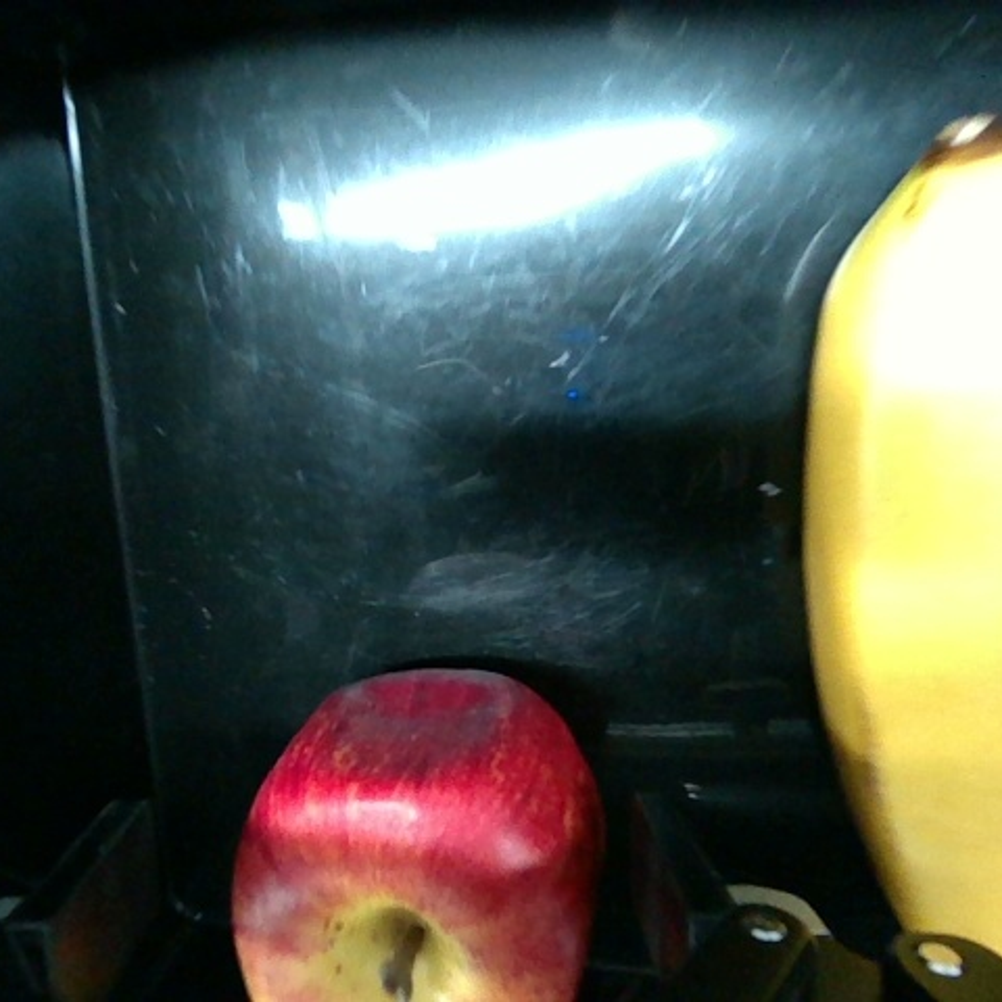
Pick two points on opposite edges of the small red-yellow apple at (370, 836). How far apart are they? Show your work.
Real size ≈ 6.2 cm
Edge pixels: (243, 836), (604, 836)
Apparent size = 604 - 243 = 361 px
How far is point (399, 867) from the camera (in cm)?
12.6
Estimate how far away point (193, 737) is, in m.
0.205
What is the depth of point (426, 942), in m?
0.133
